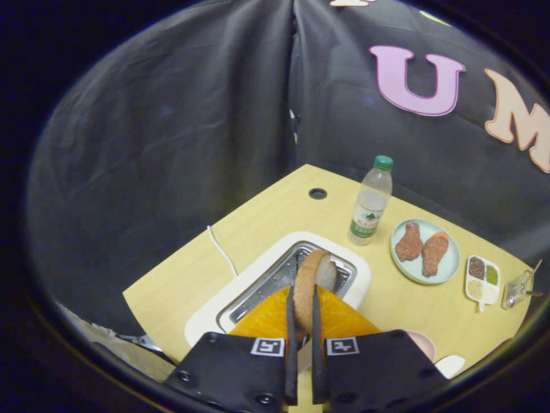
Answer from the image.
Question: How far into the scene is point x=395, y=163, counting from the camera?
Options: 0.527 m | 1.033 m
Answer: 0.527 m

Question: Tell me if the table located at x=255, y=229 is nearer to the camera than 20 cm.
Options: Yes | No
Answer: No

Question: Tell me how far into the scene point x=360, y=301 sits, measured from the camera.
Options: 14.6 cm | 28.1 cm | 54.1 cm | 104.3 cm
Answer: 14.6 cm

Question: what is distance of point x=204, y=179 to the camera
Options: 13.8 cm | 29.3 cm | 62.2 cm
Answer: 62.2 cm

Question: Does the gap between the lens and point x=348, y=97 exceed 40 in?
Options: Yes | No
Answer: No

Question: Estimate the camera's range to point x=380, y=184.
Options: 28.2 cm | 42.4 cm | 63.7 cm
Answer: 28.2 cm

